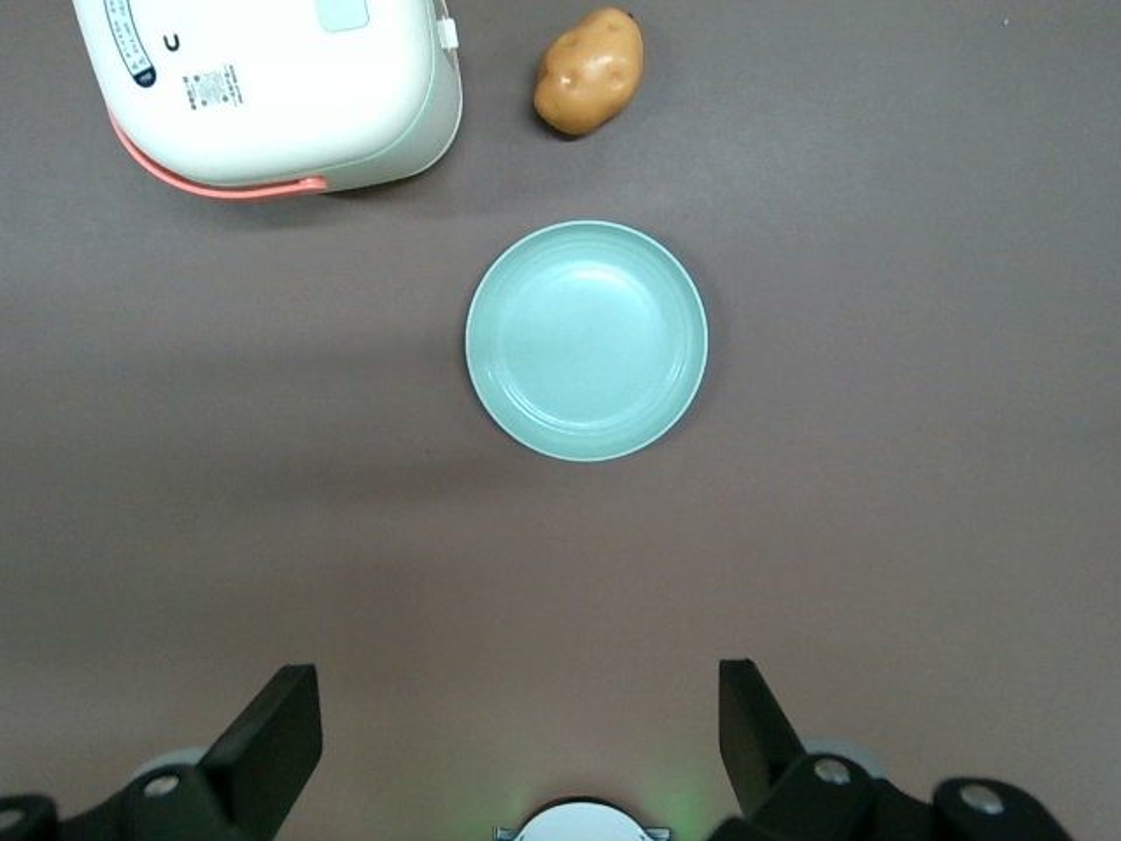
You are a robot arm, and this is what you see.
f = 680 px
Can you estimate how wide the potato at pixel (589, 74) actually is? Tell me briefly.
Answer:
The potato at pixel (589, 74): about 8.9cm.
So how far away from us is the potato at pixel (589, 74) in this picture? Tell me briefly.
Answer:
That's 48.0cm.
